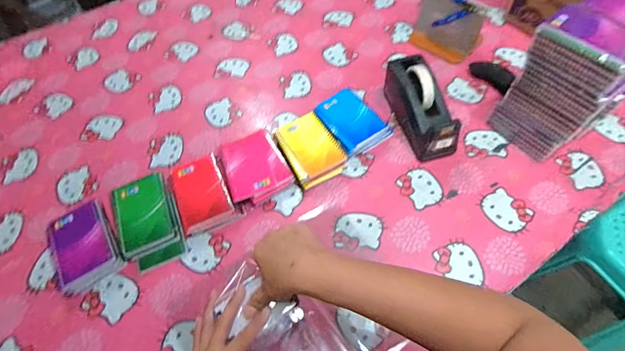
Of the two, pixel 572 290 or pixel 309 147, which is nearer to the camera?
pixel 309 147

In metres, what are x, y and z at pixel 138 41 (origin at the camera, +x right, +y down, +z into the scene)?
(-0.466, -0.361, 0.925)

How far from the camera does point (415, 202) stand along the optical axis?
63.1 cm

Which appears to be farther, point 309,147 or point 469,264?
point 309,147

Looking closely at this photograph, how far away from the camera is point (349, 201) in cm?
64.6

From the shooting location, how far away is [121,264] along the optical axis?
594 mm

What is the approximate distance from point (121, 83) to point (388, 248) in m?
0.742

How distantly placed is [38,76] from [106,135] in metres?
0.317

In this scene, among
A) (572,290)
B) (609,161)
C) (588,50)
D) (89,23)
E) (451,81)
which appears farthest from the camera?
(572,290)

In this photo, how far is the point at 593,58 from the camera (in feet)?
1.603

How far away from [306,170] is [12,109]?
742 millimetres

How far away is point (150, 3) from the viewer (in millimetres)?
1035

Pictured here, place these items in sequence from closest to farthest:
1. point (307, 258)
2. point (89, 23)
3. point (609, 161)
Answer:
point (307, 258), point (609, 161), point (89, 23)

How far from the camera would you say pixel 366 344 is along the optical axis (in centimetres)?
52.7

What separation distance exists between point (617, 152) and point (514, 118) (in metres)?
0.213

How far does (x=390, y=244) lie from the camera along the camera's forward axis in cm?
59.5

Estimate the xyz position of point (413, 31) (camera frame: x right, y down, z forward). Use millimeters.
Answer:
(260, -371, 865)

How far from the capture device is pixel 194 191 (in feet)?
2.065

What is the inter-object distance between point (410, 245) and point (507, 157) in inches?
10.89

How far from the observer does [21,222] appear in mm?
664

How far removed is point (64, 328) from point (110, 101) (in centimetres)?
50.3

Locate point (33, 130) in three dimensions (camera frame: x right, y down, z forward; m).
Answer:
(-0.630, -0.103, 0.797)

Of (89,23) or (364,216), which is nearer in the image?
(364,216)
